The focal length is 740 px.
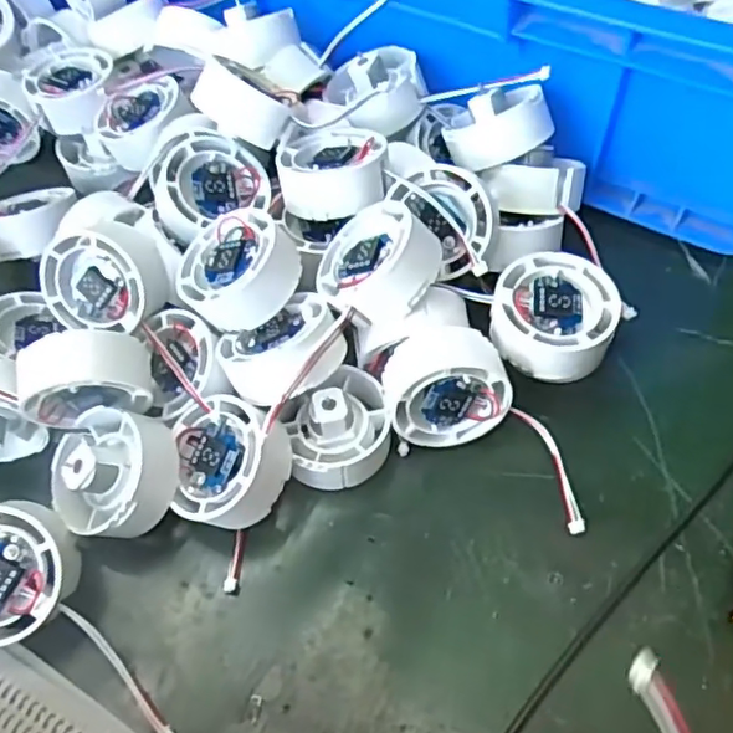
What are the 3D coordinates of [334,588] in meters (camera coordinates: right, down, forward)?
(-0.013, 0.093, 0.311)

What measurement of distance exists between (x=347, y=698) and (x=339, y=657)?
15mm

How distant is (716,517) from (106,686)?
0.264m

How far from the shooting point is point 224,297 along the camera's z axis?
324 mm

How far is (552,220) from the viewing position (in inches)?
14.84

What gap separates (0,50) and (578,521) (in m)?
0.457

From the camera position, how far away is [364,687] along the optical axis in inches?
11.38

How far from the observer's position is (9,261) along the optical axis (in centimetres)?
39.8

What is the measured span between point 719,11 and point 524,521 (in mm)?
344

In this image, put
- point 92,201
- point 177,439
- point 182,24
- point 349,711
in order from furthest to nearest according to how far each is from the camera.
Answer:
point 182,24 → point 92,201 → point 177,439 → point 349,711

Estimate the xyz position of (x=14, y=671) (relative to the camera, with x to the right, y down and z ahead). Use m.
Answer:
(-0.140, 0.121, 0.292)

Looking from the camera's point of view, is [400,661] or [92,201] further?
[92,201]

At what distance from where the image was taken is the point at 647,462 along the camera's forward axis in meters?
0.338

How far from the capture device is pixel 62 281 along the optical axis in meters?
0.349

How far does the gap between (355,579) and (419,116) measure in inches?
9.81

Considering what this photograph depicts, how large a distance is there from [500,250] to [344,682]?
0.210m

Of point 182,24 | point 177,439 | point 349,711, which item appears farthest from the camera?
point 182,24

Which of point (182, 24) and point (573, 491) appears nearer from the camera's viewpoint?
point (573, 491)

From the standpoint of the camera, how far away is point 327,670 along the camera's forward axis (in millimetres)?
293

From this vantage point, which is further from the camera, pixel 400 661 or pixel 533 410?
pixel 533 410

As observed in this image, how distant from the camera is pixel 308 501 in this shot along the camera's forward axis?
1.098ft

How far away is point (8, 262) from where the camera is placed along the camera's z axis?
0.399 metres

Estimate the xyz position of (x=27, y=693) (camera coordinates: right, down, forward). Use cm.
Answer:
(-13.3, 12.9, 29.0)
